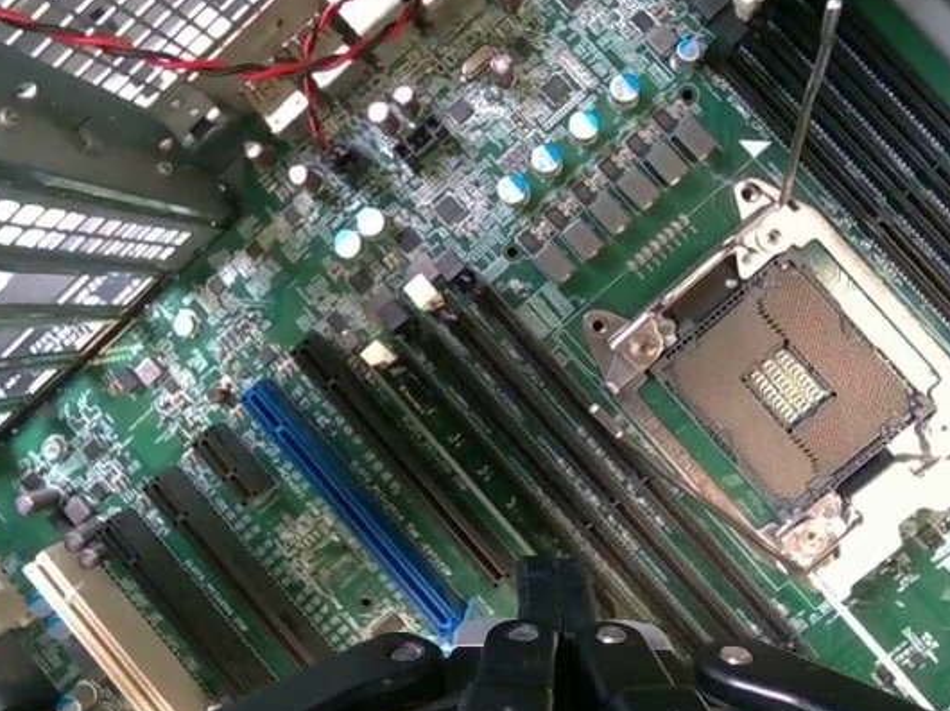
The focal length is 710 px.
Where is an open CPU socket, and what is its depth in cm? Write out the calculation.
Location: (789, 382)
Edges: (727, 454), (898, 299)
Size in the image = sqrt((898 - 727)**2 + (454 - 299)**2) = 231 px
Physical size ~ 6.4 cm
Depth = focal length * physical size / size in the image = 710 * 6.4 / 231 = 19.7 cm
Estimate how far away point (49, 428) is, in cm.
22.1
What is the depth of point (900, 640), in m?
0.197
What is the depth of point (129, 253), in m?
0.184
